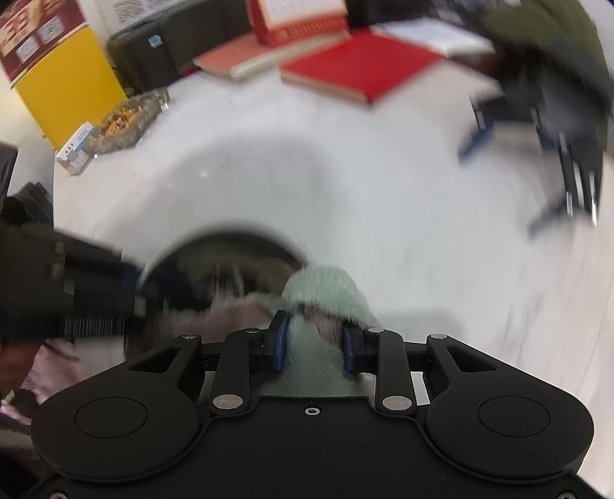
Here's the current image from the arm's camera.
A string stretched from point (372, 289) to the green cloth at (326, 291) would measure 0.095 m.
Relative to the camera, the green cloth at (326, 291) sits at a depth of 0.123 m.
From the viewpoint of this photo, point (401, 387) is 0.058 m away.
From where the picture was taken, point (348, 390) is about 0.103 m away.
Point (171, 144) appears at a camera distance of 0.353 m.
